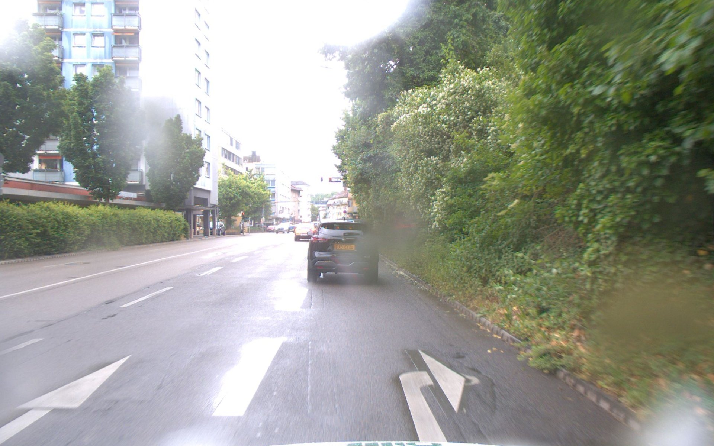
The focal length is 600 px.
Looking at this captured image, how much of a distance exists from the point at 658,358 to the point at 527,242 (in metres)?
6.15

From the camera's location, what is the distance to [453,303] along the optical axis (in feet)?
37.8

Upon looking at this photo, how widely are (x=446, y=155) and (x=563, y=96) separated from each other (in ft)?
32.1

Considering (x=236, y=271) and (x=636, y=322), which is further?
(x=236, y=271)

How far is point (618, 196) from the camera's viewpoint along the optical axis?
581 cm

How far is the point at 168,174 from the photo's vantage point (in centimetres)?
5084

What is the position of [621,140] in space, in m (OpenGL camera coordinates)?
(2.37, 0.69, -5.51)

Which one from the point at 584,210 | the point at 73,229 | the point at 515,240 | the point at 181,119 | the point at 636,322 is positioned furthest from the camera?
the point at 181,119

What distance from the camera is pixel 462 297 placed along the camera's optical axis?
36.8 ft

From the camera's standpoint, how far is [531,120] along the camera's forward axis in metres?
6.78

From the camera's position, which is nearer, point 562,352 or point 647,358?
point 647,358

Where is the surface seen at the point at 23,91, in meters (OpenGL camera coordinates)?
(-13.90, 4.97, -24.60)

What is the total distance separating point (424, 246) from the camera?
18.8 metres

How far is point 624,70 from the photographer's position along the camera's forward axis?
4.73 meters

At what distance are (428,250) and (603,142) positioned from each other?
34.0ft

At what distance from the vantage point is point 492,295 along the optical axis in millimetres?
10303

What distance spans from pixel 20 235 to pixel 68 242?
4698 mm

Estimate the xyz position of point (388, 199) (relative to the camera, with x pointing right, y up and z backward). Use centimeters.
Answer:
(107, 78, -2488)

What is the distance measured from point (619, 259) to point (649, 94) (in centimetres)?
173

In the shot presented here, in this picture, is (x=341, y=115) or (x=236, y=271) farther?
(x=341, y=115)

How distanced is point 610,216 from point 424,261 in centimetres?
1042

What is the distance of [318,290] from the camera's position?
13.9 meters

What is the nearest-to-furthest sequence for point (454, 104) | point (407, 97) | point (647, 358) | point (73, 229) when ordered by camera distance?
point (647, 358) < point (454, 104) < point (407, 97) < point (73, 229)
